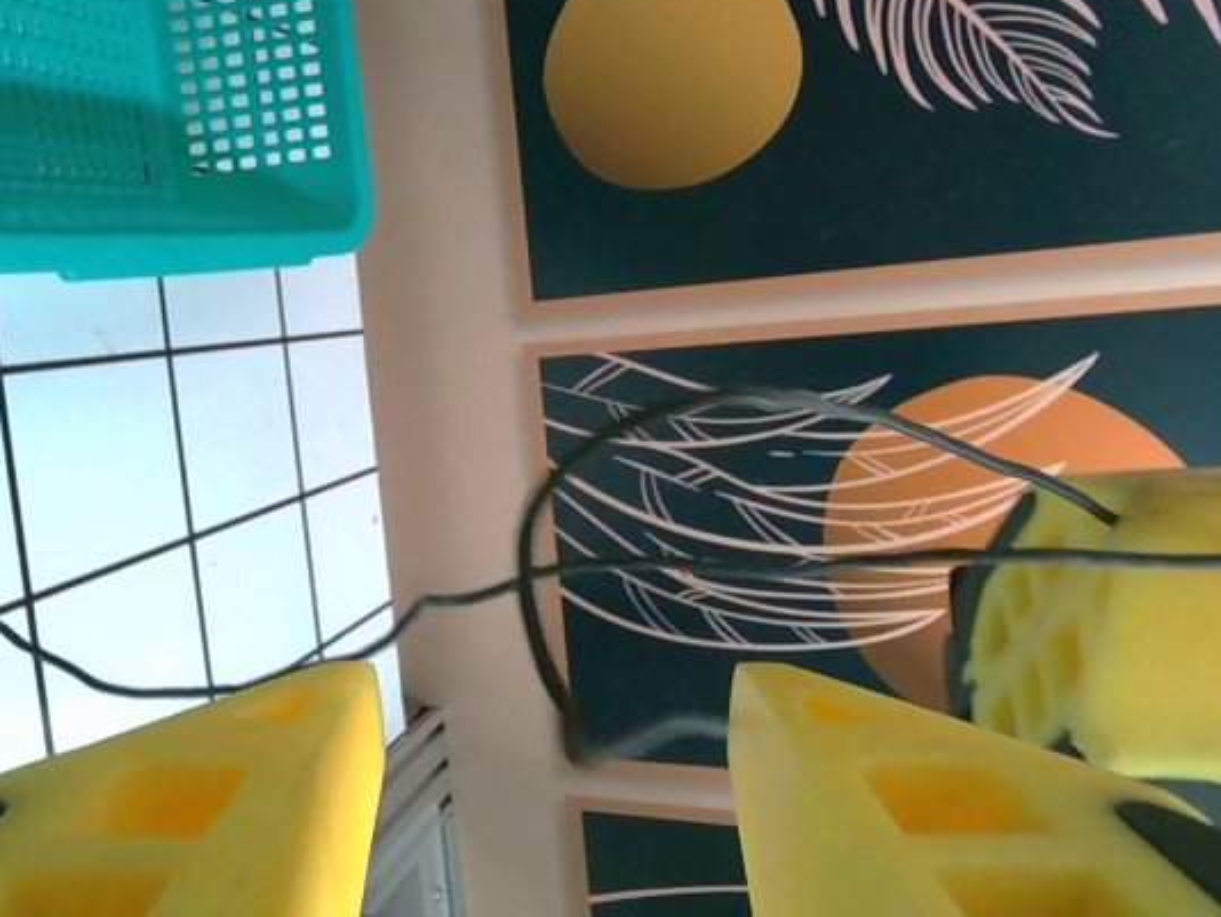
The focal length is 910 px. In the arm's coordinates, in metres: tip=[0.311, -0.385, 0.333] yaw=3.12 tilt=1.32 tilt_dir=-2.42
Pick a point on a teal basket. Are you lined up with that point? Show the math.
Teal basket: at (85, 58)
Spot straight below the gripper: left of the picture
Error right in the picture ≈ 0.190 m
Error up in the picture ≈ 0.262 m
Picture right, in the arm's axes = (cos(yaw), sin(yaw)) = (cos(3.12), sin(3.12)) = (-1.000, 0.022)
Picture up, in the arm's axes = (-sin(yaw), cos(yaw)) = (-0.022, -1.000)
Move = error right · picture right + error up · picture up = 0.190 · (-1.000, 0.022) + 0.262 · (-0.022, -1.000) = (-0.196, -0.258) m
Target = tip + move = (0.311, -0.385) + (-0.196, -0.258) = (0.115, -0.643) m
Distance to move = √((-0.196)² + (-0.258)²) = 0.324 m
Lined up (within 0.02 m)? 0.324 ≥ 0.02, so no
